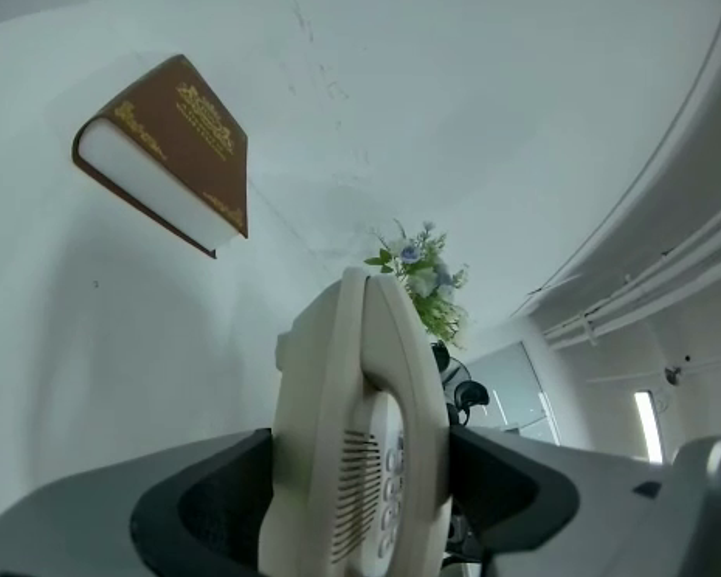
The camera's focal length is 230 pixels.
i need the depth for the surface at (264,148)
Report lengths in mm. The depth is 341 mm.
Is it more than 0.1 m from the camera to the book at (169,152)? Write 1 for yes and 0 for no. 1
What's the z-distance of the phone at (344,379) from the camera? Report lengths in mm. Looks like 80 mm.
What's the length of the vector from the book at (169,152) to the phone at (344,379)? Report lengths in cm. Straight line: 21.2 cm.
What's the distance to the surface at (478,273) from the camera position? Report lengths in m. It's roughly 1.057 m from the lens.
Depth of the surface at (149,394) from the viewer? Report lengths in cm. About 11.0 cm.
